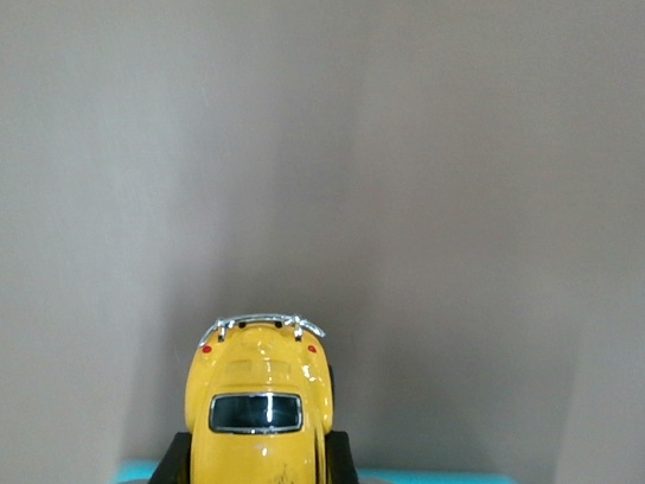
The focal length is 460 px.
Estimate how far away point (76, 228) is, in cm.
28.4
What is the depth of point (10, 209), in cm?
27.6
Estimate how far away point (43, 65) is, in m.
0.271
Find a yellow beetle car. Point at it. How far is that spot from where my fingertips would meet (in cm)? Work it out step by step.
Where the fingertips would meet: at (259, 456), depth ≈ 16.4 cm
Yellow beetle car: at (259, 379), depth ≈ 13.1 cm
Forward = object depth - fingertip depth = 13.1 - 16.4 = -3.3 cm
Right of the fingertips ≈ 0.2 cm
Down from the fingertips ≈ -3.5 cm
Total distance = √(forward² + right² + down²) = √((-3.3)² + 0.2² + (-3.5)²) = 4.8 cm
